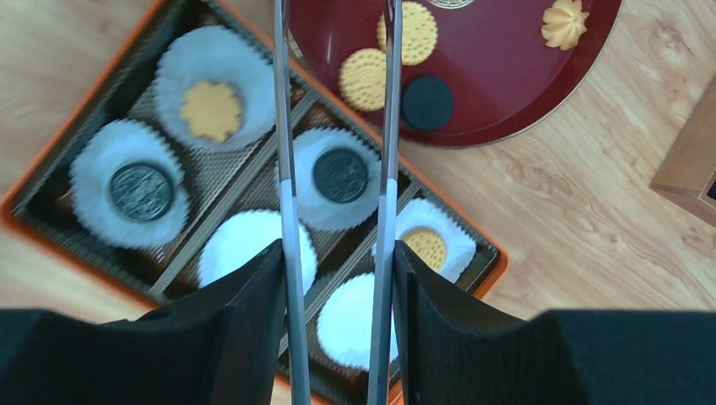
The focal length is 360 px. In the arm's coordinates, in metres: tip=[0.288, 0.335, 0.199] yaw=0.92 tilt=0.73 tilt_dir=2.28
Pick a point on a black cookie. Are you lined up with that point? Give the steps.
Black cookie: pixel (339, 168)
Going straight down, the gripper lands at: (312, 193)
Error right in the image ≈ 0.021 m
Error up in the image ≈ 0.021 m
Image right, in the arm's axes = (cos(yaw), sin(yaw)) = (cos(0.92), sin(0.92)) = (0.606, 0.796)
Image up, in the arm's axes = (-sin(yaw), cos(yaw)) = (-0.796, 0.606)
Move = error right × image right + error up × image up = 0.021 × (0.606, 0.796) + 0.021 × (-0.796, 0.606) = (-0.004, 0.029) m
Target = tip + move = (0.288, 0.335) + (-0.004, 0.029) = (0.284, 0.364) m
Distance to move = √((-0.004)² + 0.029²) = 0.029 m
Lined up (within 0.02 m)? 0.029 ≥ 0.02, so no
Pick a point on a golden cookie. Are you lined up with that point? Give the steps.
Golden cookie: pixel (212, 105)
Going straight down, the gripper lands at: (312, 193)
Error right in the image ≈ -0.074 m
Error up in the image ≈ 0.069 m
Image right, in the arm's axes = (cos(yaw), sin(yaw)) = (cos(0.92), sin(0.92)) = (0.606, 0.796)
Image up, in the arm's axes = (-sin(yaw), cos(yaw)) = (-0.796, 0.606)
Move = error right × image right + error up × image up = -0.074 × (0.606, 0.796) + 0.069 × (-0.796, 0.606) = (-0.100, -0.017) m
Target = tip + move = (0.288, 0.335) + (-0.100, -0.017) = (0.188, 0.318) m
Distance to move = √((-0.100)² + (-0.017)²) = 0.101 m
Lined up (within 0.02 m)? 0.101 ≥ 0.02, so no
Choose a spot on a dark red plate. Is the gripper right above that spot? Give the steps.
Dark red plate: pixel (511, 78)
Going straight down, the gripper lands at: (312, 193)
Error right in the image ≈ 0.180 m
Error up in the image ≈ 0.101 m
Image right, in the arm's axes = (cos(yaw), sin(yaw)) = (cos(0.92), sin(0.92)) = (0.606, 0.796)
Image up, in the arm's axes = (-sin(yaw), cos(yaw)) = (-0.796, 0.606)
Move = error right × image right + error up × image up = 0.180 × (0.606, 0.796) + 0.101 × (-0.796, 0.606) = (0.029, 0.204) m
Target = tip + move = (0.288, 0.335) + (0.029, 0.204) = (0.317, 0.539) m
Distance to move = √(0.029² + 0.204²) = 0.206 m
Lined up (within 0.02 m)? 0.206 ≥ 0.02, so no
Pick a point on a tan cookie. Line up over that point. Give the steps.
Tan cookie: pixel (361, 75)
Going straight down, the gripper lands at: (312, 193)
Error right in the image ≈ 0.040 m
Error up in the image ≈ 0.096 m
Image right, in the arm's axes = (cos(yaw), sin(yaw)) = (cos(0.92), sin(0.92)) = (0.606, 0.796)
Image up, in the arm's axes = (-sin(yaw), cos(yaw)) = (-0.796, 0.606)
Move = error right × image right + error up × image up = 0.040 × (0.606, 0.796) + 0.096 × (-0.796, 0.606) = (-0.052, 0.090) m
Target = tip + move = (0.288, 0.335) + (-0.052, 0.090) = (0.236, 0.425) m
Distance to move = √((-0.052)² + 0.090²) = 0.104 m
Lined up before moving (within 0.02 m)? 0.104 ≥ 0.02, so no
